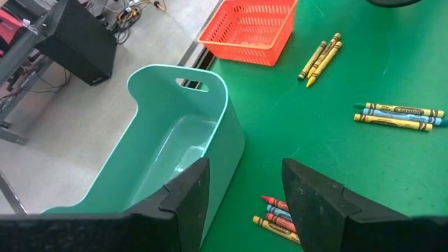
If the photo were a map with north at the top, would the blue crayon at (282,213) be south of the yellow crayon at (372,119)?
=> yes
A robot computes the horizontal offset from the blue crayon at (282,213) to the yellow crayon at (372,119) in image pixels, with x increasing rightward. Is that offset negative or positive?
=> positive
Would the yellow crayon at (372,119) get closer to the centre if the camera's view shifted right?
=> yes
